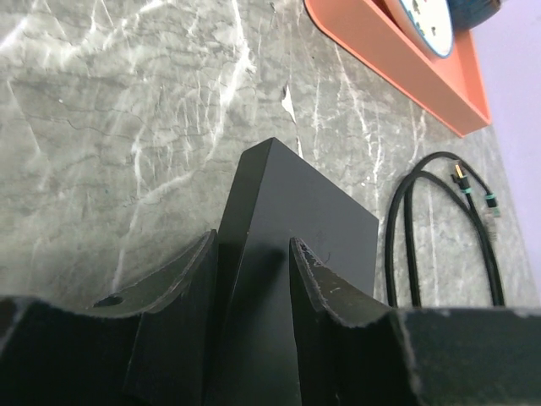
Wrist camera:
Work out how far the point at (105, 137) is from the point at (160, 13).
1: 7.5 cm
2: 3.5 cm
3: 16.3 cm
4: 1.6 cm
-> 1
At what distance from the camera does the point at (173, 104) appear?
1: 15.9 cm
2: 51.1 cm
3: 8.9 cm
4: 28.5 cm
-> 1
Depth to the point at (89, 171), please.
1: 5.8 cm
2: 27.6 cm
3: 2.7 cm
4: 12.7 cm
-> 4
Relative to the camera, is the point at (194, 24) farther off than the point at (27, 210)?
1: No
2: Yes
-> 2
